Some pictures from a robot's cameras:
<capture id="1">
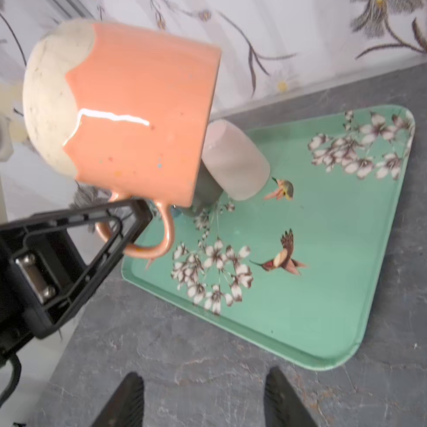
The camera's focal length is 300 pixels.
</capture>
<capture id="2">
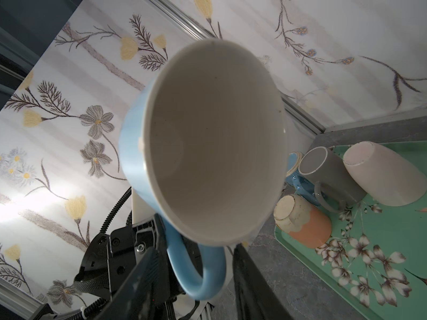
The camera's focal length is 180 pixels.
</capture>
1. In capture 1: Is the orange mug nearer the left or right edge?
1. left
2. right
1
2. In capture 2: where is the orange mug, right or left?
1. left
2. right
2
